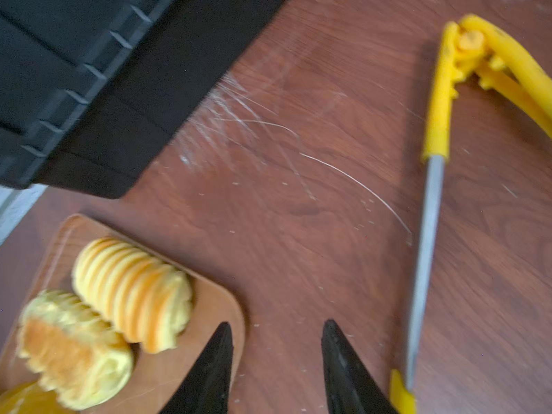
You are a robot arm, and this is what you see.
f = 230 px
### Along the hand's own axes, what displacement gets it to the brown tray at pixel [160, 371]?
Move 11.3 centimeters to the left, 14.1 centimeters down and 6.5 centimeters forward.

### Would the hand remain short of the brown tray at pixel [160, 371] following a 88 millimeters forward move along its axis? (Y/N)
N.

